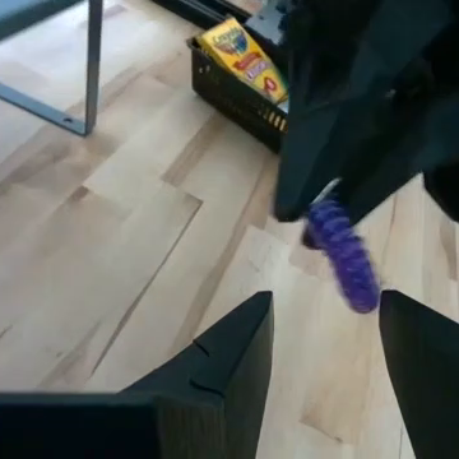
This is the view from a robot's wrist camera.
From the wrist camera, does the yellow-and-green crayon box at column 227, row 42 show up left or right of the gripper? left
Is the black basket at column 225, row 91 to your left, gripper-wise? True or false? True
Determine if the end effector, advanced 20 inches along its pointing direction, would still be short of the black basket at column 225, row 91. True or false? False
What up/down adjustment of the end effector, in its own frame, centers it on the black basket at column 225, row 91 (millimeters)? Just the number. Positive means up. 48
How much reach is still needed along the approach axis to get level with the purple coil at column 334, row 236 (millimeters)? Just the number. 17
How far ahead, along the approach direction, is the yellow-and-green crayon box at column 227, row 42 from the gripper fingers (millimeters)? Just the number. 368
